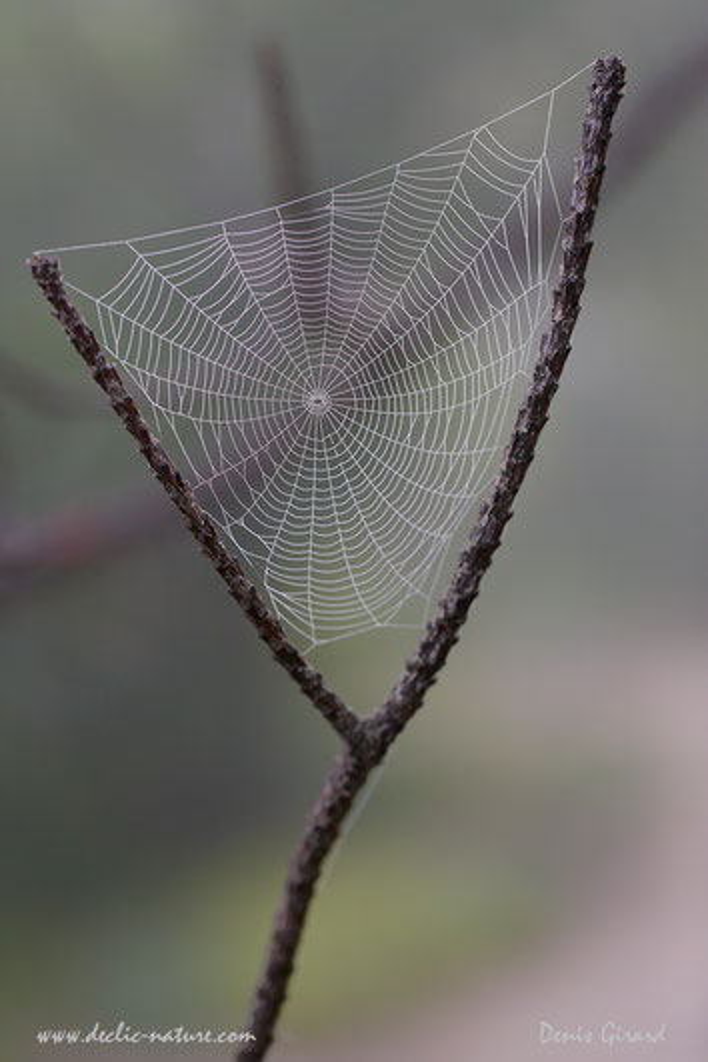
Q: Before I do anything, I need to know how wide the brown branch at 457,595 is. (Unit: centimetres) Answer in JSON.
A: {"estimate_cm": 9.3}
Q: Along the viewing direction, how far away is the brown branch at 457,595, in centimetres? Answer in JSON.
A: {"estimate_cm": 28.8}
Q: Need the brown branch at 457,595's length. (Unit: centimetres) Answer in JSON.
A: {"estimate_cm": 18.0}
